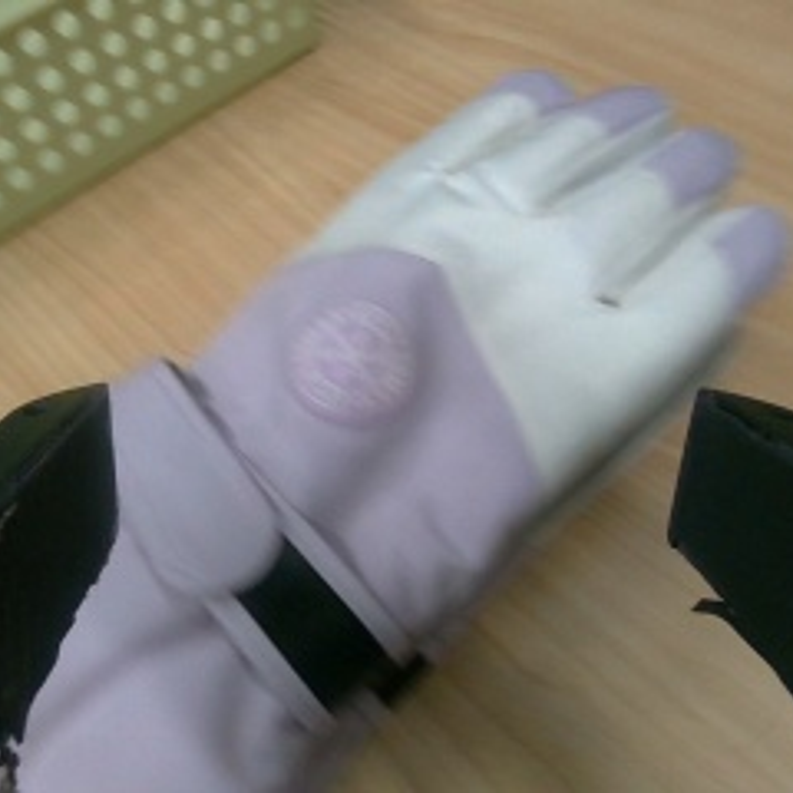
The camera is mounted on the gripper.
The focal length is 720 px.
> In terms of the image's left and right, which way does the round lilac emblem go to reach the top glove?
right
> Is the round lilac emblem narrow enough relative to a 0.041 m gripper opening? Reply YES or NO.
YES
